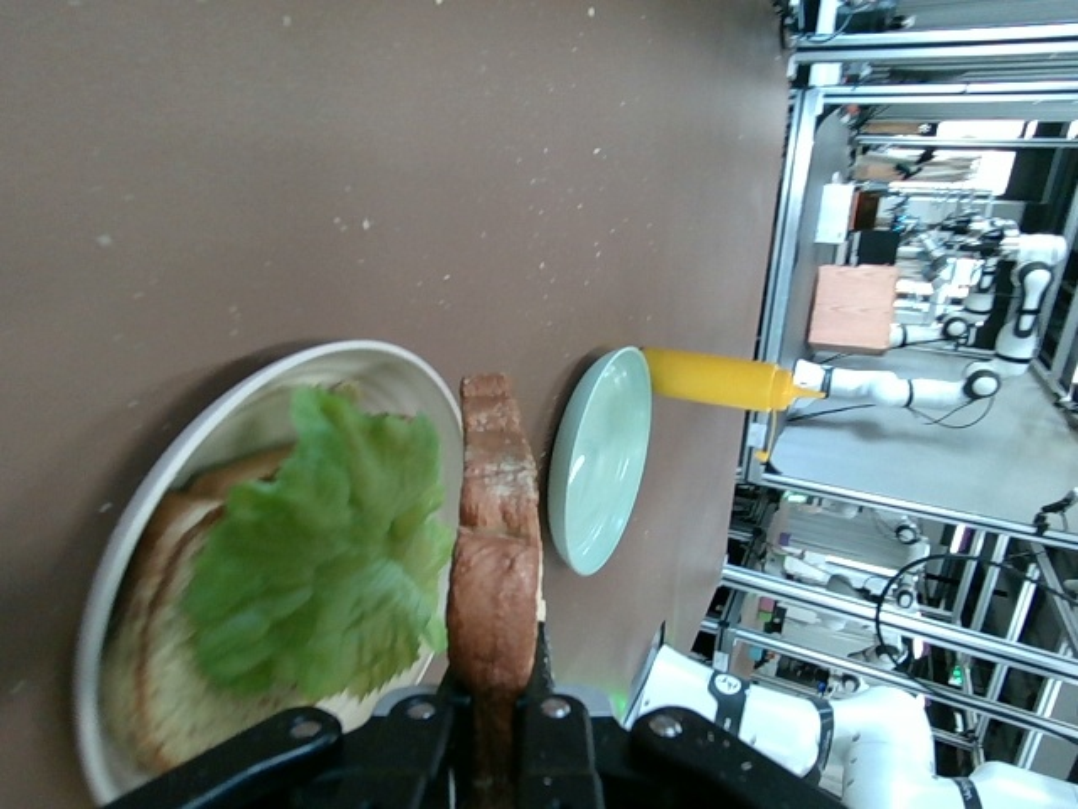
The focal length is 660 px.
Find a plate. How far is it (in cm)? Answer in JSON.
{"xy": [603, 430], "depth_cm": 59.1}
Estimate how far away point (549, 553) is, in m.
0.538
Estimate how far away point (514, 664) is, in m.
0.121
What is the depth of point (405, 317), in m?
0.315
